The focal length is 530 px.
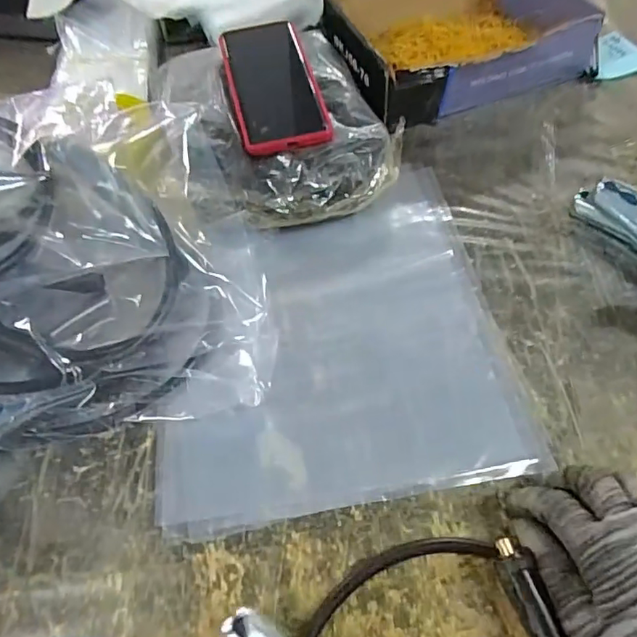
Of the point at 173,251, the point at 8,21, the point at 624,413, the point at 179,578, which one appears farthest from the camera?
the point at 8,21

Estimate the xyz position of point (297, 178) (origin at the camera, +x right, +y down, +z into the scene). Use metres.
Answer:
(-0.018, -0.121, 0.454)

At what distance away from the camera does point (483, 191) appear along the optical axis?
496 millimetres

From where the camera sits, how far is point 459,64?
50.6 cm

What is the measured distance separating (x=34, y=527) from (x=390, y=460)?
0.798 feet

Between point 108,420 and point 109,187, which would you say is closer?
point 108,420

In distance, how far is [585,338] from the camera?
16.04 inches

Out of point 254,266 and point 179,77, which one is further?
point 179,77

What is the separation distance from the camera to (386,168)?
0.471 m

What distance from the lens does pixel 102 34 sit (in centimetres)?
63.2

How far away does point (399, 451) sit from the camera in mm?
366

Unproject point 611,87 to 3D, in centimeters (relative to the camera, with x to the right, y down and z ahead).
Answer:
(32.4, -25.6, 58.1)

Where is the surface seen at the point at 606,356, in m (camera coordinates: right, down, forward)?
(0.217, 0.029, 0.397)

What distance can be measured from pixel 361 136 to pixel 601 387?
285mm

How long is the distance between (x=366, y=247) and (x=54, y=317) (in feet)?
0.869

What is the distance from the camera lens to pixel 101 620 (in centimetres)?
31.6

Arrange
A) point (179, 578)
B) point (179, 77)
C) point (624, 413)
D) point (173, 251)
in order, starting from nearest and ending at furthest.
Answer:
point (179, 578) < point (624, 413) < point (173, 251) < point (179, 77)

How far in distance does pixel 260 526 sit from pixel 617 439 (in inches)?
9.88

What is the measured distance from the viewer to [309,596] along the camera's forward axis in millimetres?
318

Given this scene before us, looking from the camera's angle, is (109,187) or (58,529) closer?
(58,529)

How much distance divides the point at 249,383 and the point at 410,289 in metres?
0.153

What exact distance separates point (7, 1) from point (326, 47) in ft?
1.334

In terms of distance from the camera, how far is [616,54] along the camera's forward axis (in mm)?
609
